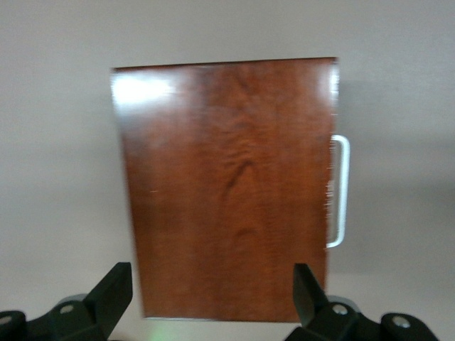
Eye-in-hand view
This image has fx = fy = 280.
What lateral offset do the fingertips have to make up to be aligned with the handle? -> right: 6.6 in
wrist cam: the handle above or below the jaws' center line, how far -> up: 3.4 in
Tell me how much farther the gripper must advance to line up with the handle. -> 8.8 in
